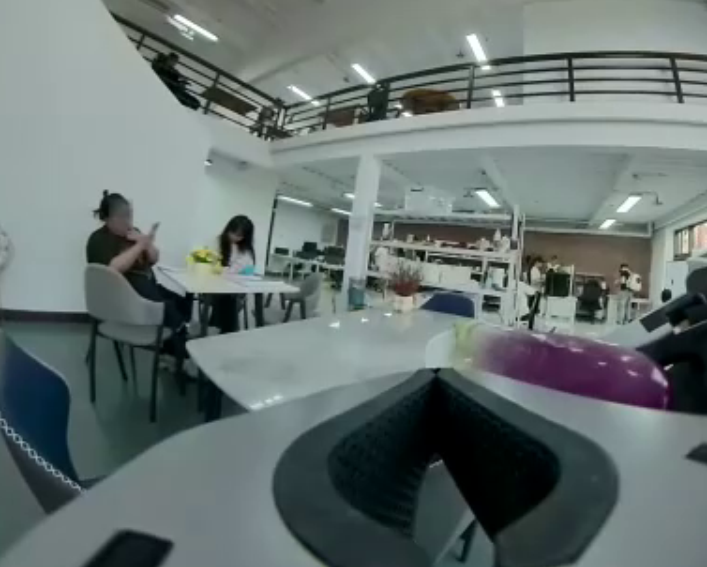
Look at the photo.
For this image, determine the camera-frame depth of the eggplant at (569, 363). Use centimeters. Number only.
13.1
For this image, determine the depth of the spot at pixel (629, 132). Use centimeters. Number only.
168.4
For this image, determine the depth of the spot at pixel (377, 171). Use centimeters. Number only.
378.3
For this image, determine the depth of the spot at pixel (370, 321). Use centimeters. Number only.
126.2
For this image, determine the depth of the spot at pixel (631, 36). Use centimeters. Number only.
155.3
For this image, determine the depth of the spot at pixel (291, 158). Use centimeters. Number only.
477.1
